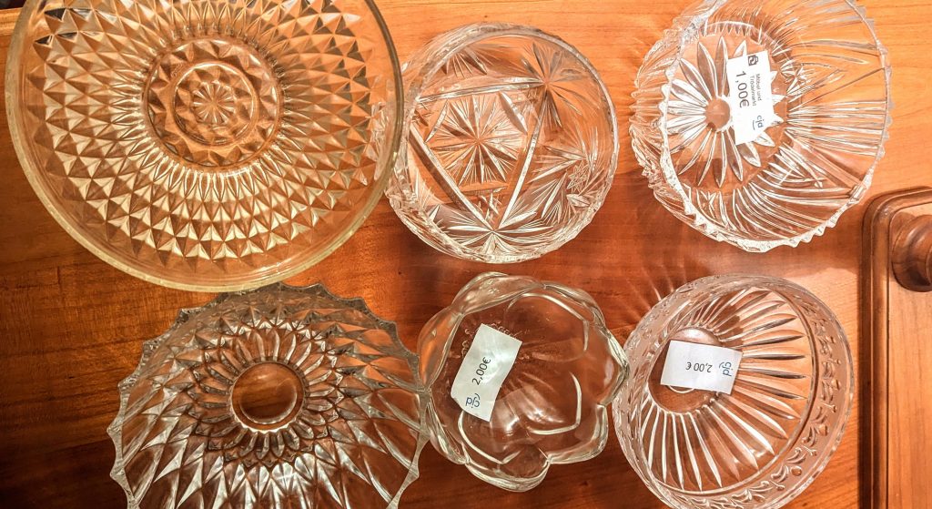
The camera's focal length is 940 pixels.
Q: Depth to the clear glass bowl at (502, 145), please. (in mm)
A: Around 646 millimeters
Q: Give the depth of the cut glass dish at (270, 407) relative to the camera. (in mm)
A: Around 597 millimeters
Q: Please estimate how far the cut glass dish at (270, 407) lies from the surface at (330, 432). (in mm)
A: Around 42 millimeters
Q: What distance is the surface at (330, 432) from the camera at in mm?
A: Around 593 millimeters
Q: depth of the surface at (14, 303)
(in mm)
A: Around 562 millimeters
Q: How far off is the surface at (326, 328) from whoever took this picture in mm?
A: Around 571 millimeters
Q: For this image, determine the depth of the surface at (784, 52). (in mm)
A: Around 690 millimeters
